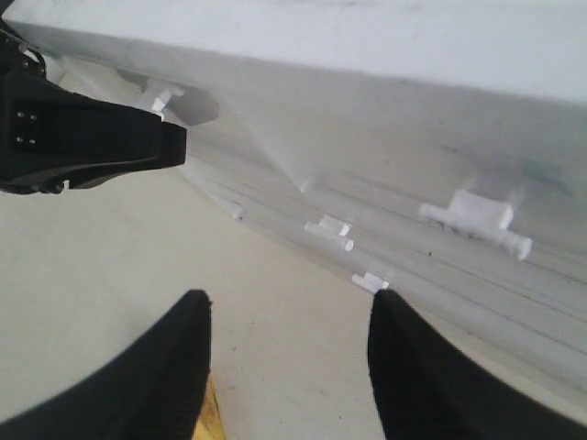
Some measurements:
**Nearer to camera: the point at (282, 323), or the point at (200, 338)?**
the point at (200, 338)

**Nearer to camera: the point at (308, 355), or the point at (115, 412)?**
the point at (115, 412)

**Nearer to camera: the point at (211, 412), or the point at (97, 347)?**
the point at (211, 412)

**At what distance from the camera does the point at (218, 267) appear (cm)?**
40.6 centimetres

